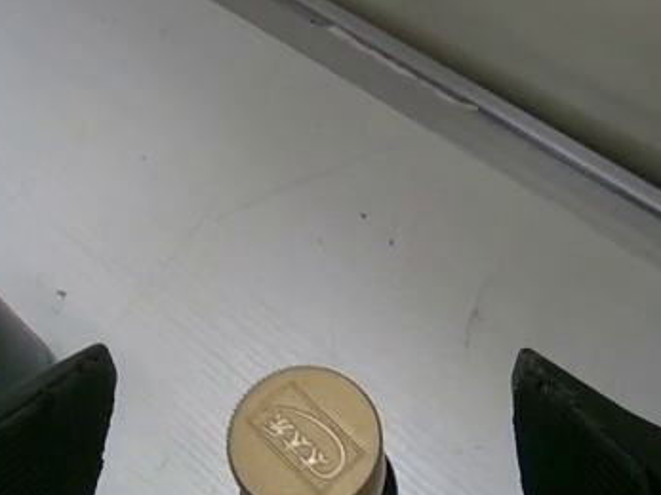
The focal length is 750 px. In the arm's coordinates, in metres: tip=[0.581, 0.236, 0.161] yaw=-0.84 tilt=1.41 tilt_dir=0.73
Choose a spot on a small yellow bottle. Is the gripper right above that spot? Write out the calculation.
Small yellow bottle: at (305, 438)
Spot straight below the gripper: (309, 366)
Gap right in the image ≈ 0.000 m
Gap up in the image ≈ -0.018 m
Image right, in the arm's axes = (cos(yaw), sin(yaw)) = (cos(-0.84), sin(-0.84)) = (0.667, -0.745)
Image up, in the arm's axes = (-sin(yaw), cos(yaw)) = (0.745, 0.667)
Move = gap right · image right + gap up · image up = 0.000 · (0.667, -0.745) + (-0.018) · (0.745, 0.667) = (-0.013, -0.012) m
Goal = tip + move = (0.581, 0.236) + (-0.013, -0.012) = (0.568, 0.224) m
Distance to move = √((-0.013)² + (-0.012)²) = 0.018 m
Lined up (within 0.02 m)? 0.018 < 0.02, so yes
